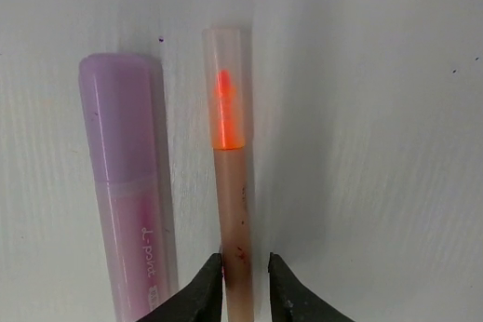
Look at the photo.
To slide the orange pen at pixel (221, 41) toward the pale pink-lilac pen at pixel (115, 81), which way do I push it, left or right, from the camera's view?
left
To keep a tool well away from the pale pink-lilac pen at pixel (115, 81), on which side of the orange pen at pixel (221, 41) should it wait, left or right in the image?
right
